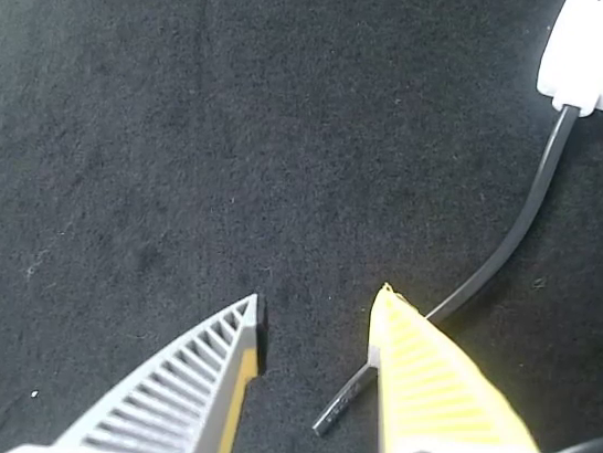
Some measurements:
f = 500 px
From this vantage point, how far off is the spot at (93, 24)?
Its depth is about 26.2 cm.
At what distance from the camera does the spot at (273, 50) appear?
Close to 22.4 cm.
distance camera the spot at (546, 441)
The depth is 14.6 cm.
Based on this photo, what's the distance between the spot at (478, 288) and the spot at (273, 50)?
It comes to 13.5 cm.
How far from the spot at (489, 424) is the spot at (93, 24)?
Roughly 26.5 cm.
